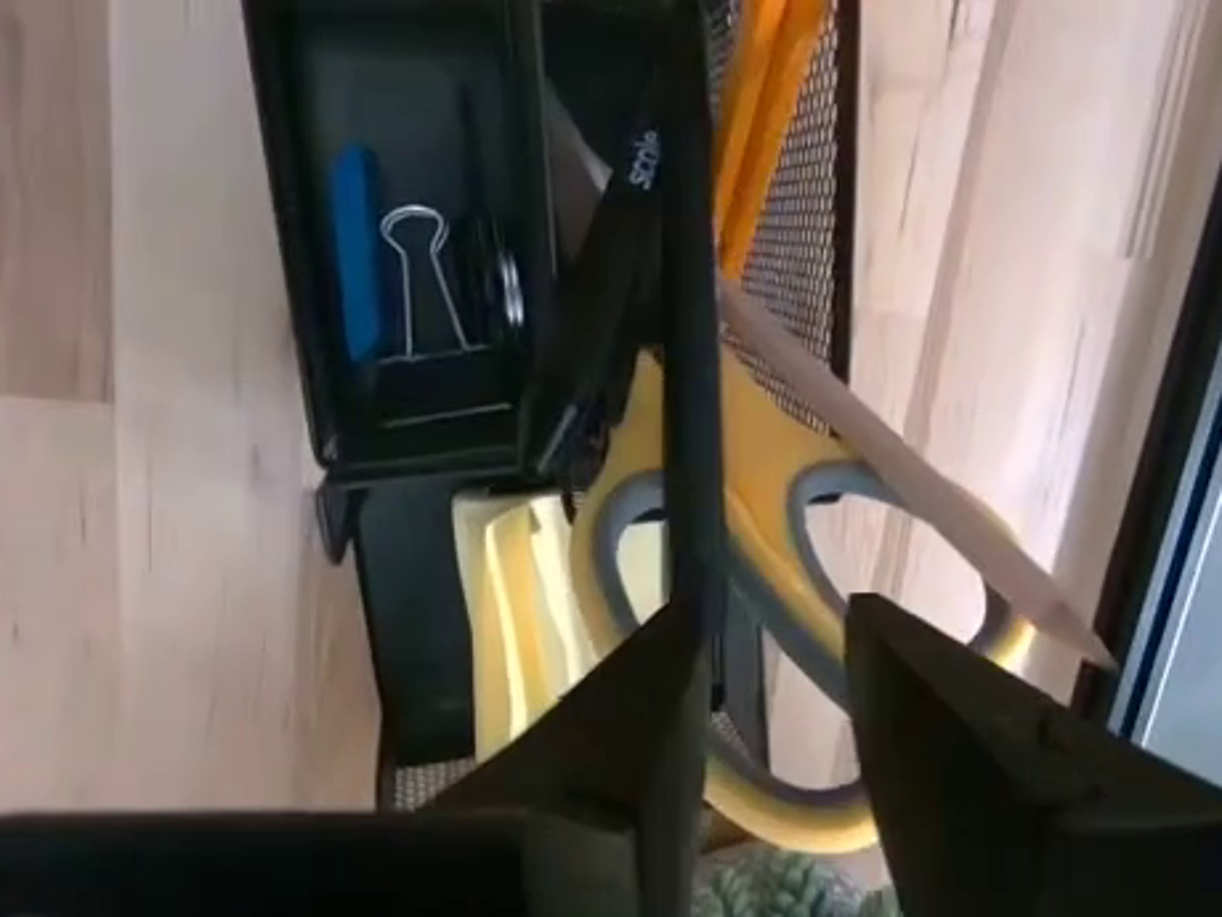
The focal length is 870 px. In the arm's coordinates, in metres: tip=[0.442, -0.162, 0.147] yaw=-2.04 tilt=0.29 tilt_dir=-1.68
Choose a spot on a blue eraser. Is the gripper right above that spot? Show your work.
Blue eraser: pixel (357, 166)
Going straight down, the gripper lands at: (602, 413)
Offset right in the picture ≈ -0.060 m
Offset up in the picture ≈ 0.065 m
Picture right, in the arm's axes = (cos(yaw), sin(yaw)) = (cos(-2.04), sin(-2.04)) = (-0.452, -0.892)
Picture up, in the arm's axes = (-sin(yaw), cos(yaw)) = (0.892, -0.452)
Move = offset right × picture right + offset up × picture up = -0.060 × (-0.452, -0.892) + 0.065 × (0.892, -0.452) = (0.085, 0.024) m
Goal = tip + move = (0.442, -0.162) + (0.085, 0.024) = (0.527, -0.138) m
Distance to move = √(0.085² + 0.024²) = 0.088 m
Lined up (within 0.02 m)? 0.088 ≥ 0.02, so no
